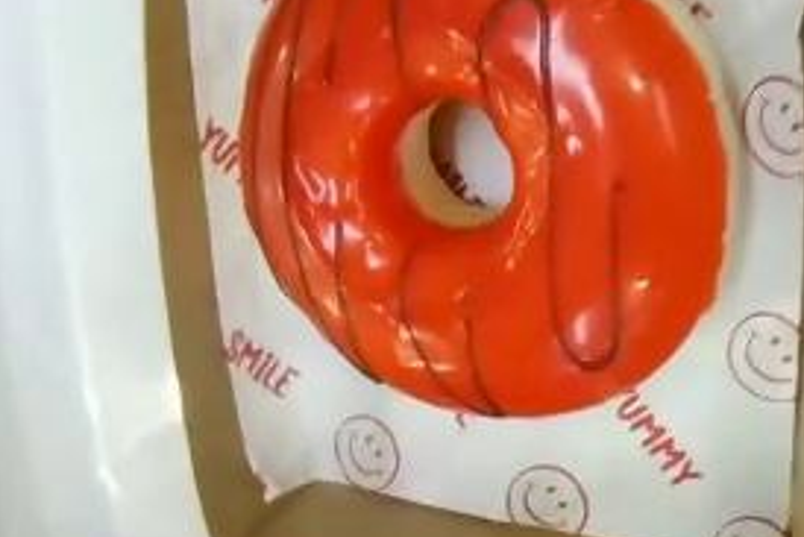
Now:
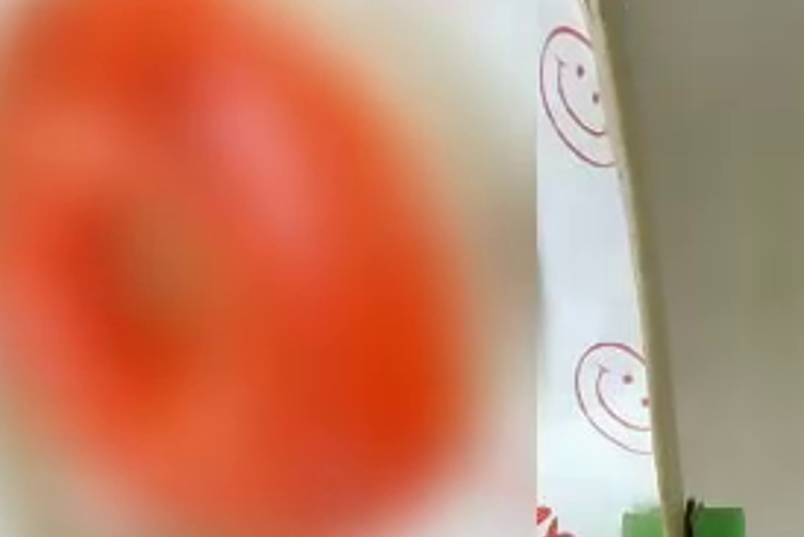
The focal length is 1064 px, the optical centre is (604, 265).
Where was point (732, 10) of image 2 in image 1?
out of view
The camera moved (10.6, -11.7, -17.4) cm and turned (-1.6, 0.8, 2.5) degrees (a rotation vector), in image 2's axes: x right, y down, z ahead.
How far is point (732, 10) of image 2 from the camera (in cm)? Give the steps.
Same point in image 1: out of view, so can't triangulate
Depth ≈ 27.8 cm
